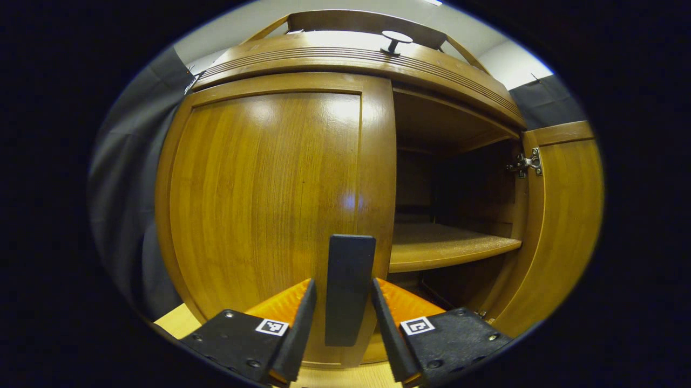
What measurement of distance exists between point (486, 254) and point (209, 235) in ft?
1.061

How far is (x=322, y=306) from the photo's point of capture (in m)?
0.134

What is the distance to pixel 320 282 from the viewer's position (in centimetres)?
13.8

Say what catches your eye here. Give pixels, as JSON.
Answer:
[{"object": "shoe cabinet", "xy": [356, 59]}]

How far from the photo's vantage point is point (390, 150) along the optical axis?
14.3cm

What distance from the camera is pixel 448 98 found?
156 mm

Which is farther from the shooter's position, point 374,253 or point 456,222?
point 456,222

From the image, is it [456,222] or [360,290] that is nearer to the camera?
[360,290]

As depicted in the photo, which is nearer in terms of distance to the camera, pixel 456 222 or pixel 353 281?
pixel 353 281

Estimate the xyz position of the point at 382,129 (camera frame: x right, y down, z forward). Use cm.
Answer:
(3.4, -6.9, 14.3)

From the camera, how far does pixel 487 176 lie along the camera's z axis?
0.271m

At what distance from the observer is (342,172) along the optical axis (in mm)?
143

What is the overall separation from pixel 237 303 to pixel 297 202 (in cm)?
16.2

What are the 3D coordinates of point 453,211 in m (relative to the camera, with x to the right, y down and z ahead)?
(0.291, 0.044, 0.394)

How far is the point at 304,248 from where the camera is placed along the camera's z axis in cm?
14.0

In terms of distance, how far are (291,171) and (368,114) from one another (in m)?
0.091

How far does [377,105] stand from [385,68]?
0.196 ft

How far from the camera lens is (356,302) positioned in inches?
4.87
